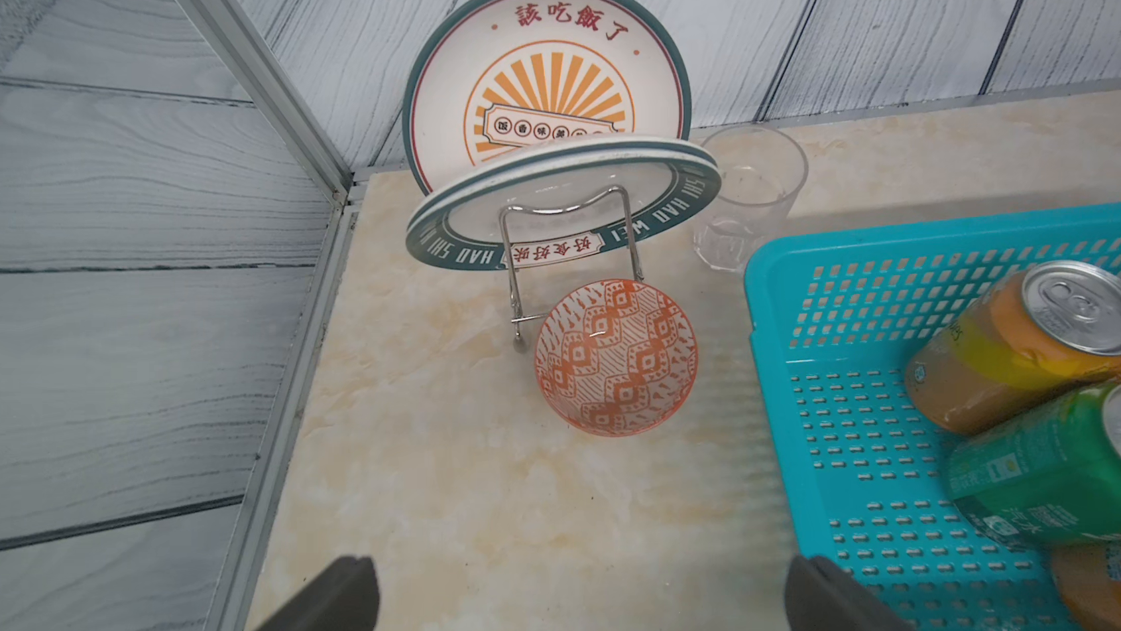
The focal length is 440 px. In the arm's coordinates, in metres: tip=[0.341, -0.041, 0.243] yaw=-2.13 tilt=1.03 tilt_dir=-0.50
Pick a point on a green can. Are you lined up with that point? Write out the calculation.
Green can: pixel (1075, 473)
Spot straight below the gripper: (603, 598)
Error right in the image ~ 0.231 m
Error up in the image ~ 0.044 m
Image right, in the arm's axes = (cos(yaw), sin(yaw)) = (cos(-2.13), sin(-2.13)) = (-0.531, -0.848)
Image up, in the arm's axes = (-sin(yaw), cos(yaw)) = (0.848, -0.531)
Move = error right * image right + error up * image up = 0.231 * (-0.531, -0.848) + 0.044 * (0.848, -0.531) = (-0.085, -0.219) m
Goal = tip + move = (0.341, -0.041) + (-0.085, -0.219) = (0.256, -0.260) m
Distance to move = sqrt((-0.085)**2 + (-0.219)**2) = 0.235 m
Lined up (within 0.02 m)? 0.235 >= 0.02, so no
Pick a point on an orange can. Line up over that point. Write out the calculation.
Orange can: pixel (1057, 324)
Spot straight below the gripper: (603, 598)
Error right in the image ~ 0.245 m
Error up in the image ~ 0.111 m
Image right, in the arm's axes = (cos(yaw), sin(yaw)) = (cos(-2.13), sin(-2.13)) = (-0.531, -0.848)
Image up, in the arm's axes = (-sin(yaw), cos(yaw)) = (0.848, -0.531)
Move = error right * image right + error up * image up = 0.245 * (-0.531, -0.848) + 0.111 * (0.848, -0.531) = (-0.036, -0.267) m
Goal = tip + move = (0.341, -0.041) + (-0.036, -0.267) = (0.305, -0.308) m
Distance to move = sqrt((-0.036)**2 + (-0.267)**2) = 0.269 m
Lined up before the move (within 0.02 m)? 0.269 >= 0.02, so no
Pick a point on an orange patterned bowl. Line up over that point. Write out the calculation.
Orange patterned bowl: pixel (615, 351)
Spot straight below the gripper: (603, 598)
Error right in the image ~ 0.019 m
Error up in the image ~ 0.160 m
Image right, in the arm's axes = (cos(yaw), sin(yaw)) = (cos(-2.13), sin(-2.13)) = (-0.531, -0.848)
Image up, in the arm's axes = (-sin(yaw), cos(yaw)) = (0.848, -0.531)
Move = error right * image right + error up * image up = 0.019 * (-0.531, -0.848) + 0.160 * (0.848, -0.531) = (0.126, -0.101) m
Goal = tip + move = (0.341, -0.041) + (0.126, -0.101) = (0.467, -0.142) m
Distance to move = sqrt(0.126**2 + (-0.101)**2) = 0.161 m
Lined up before the move (within 0.02 m)? 0.161 >= 0.02, so no
